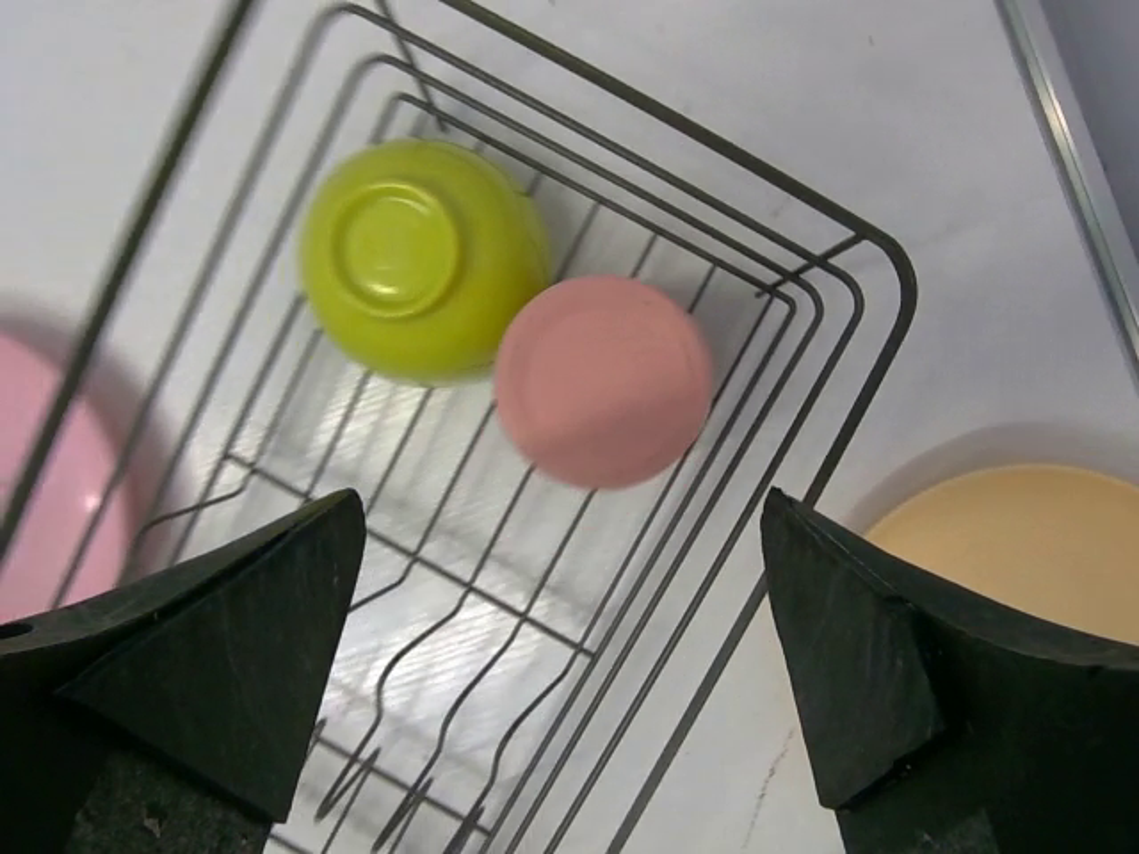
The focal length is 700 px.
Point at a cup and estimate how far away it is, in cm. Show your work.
Location: (602, 378)
Opposite edges: (493, 382), (712, 382)
Size in the image = 712 - 493 = 219 px
Physical size ≈ 6.1 cm
Depth = focal length × physical size / size in the image = 700 × 6.1 / 219 = 19.5 cm
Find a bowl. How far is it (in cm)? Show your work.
Location: (419, 258)
Opposite edges: (350, 356), (484, 159)
Size in the image = √((484 - 350)² + (356 - 159)²) = 238 px
Physical size ≈ 9.9 cm
Depth = focal length × physical size / size in the image = 700 × 9.9 / 238 = 29.1 cm
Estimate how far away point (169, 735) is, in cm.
8.2
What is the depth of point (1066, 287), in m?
0.329
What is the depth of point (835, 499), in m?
0.344
